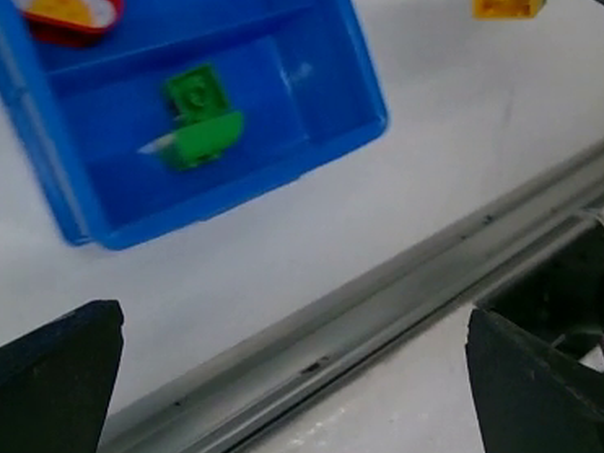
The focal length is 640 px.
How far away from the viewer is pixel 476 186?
56.2cm

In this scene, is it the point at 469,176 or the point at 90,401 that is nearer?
the point at 90,401

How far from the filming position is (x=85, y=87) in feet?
1.210

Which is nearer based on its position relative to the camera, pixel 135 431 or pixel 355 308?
pixel 135 431

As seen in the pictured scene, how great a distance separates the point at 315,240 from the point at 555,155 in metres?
0.300

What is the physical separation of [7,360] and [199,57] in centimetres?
34.2

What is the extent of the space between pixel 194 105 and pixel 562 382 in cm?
33.2

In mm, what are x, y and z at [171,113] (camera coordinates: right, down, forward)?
(-81, -70, 401)

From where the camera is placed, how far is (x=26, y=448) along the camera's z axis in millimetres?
102

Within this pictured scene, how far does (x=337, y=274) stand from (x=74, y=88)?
0.730 ft

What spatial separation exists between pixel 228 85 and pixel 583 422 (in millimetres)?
380

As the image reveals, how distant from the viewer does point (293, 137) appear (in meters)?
0.457

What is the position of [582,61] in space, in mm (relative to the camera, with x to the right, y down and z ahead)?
(290, -171, 657)

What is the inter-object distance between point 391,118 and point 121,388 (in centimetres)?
28.8

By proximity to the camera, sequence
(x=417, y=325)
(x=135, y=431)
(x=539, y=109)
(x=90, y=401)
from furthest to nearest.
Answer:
(x=539, y=109), (x=417, y=325), (x=135, y=431), (x=90, y=401)

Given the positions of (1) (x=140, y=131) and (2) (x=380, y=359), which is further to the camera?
(2) (x=380, y=359)

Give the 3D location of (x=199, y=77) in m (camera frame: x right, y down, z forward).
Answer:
(-0.065, -0.094, 0.408)

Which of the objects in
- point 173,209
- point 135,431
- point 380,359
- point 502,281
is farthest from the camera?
point 502,281

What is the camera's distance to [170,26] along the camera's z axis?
1.351ft

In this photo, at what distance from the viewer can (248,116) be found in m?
0.438

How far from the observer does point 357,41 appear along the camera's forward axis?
15.37 inches

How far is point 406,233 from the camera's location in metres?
0.514

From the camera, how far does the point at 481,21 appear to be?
57.7 cm
